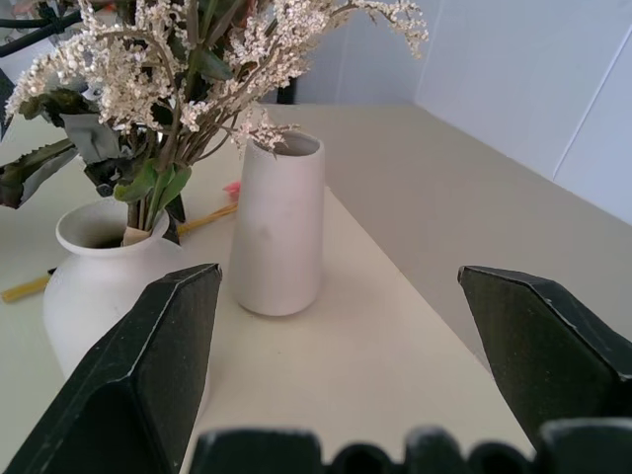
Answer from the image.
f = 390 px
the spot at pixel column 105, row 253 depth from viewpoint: 16.9 centimeters
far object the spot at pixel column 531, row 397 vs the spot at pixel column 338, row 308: the spot at pixel column 338, row 308
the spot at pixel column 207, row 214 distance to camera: 44.4 centimeters
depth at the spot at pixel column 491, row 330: 8.9 centimeters
